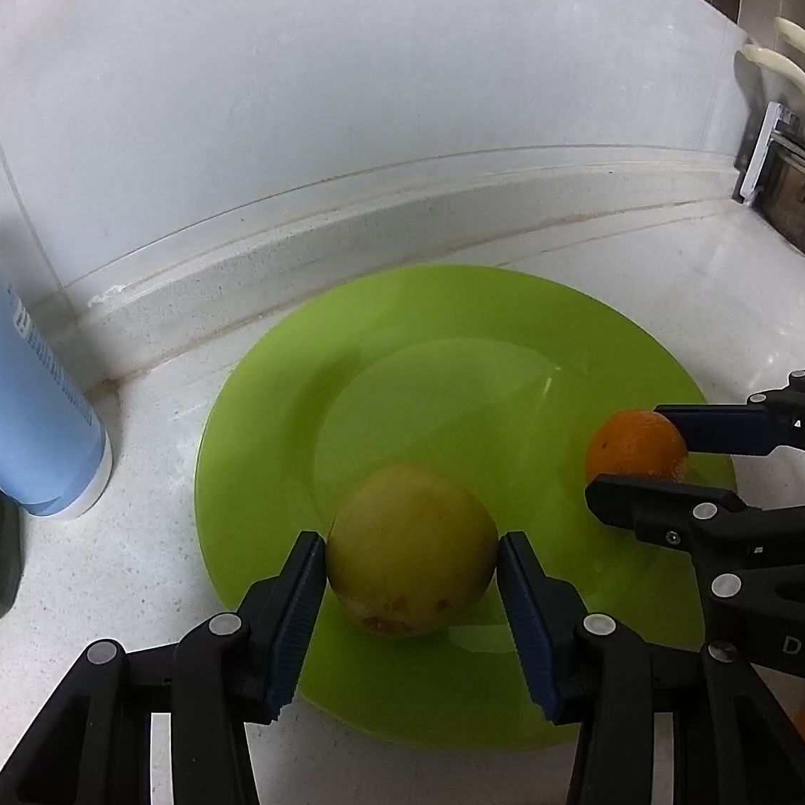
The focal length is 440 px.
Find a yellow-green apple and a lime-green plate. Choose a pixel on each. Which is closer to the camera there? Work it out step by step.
Yellow-green apple: pixel (413, 553), depth ≈ 10.2 cm
Lime-green plate: pixel (417, 347), depth ≈ 20.5 cm
Comparison: 10.2 < 20.5
Closer: yellow-green apple
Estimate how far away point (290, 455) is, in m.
0.165
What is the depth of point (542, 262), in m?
0.266
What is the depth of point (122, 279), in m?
0.179
